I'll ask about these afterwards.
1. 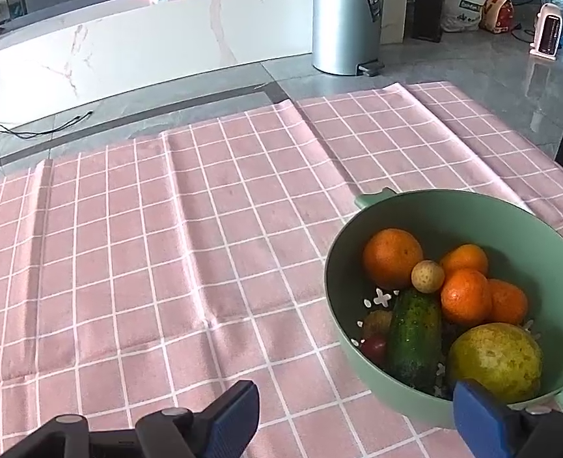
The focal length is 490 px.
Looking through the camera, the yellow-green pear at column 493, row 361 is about 284 mm away.
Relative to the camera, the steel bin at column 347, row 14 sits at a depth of 1539 mm.
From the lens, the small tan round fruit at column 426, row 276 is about 334 mm away.
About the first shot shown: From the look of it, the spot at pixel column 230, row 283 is 430 mm from the camera.
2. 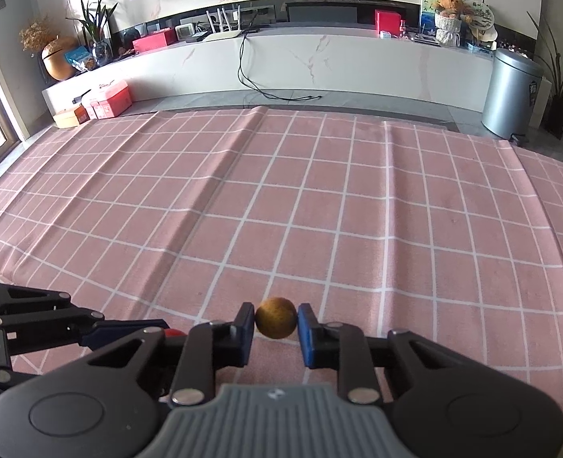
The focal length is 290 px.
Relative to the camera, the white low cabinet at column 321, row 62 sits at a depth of 1319 mm.
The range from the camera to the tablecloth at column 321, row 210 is 252 mm.
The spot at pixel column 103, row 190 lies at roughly 311 mm from the camera.
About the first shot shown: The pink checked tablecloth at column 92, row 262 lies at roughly 464 mm from the camera.
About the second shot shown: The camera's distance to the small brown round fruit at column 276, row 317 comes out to 127 mm.
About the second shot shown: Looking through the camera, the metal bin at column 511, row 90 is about 916 mm away.
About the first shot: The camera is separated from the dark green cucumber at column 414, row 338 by 290 mm.
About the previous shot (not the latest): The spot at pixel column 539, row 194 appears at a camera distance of 503 mm.
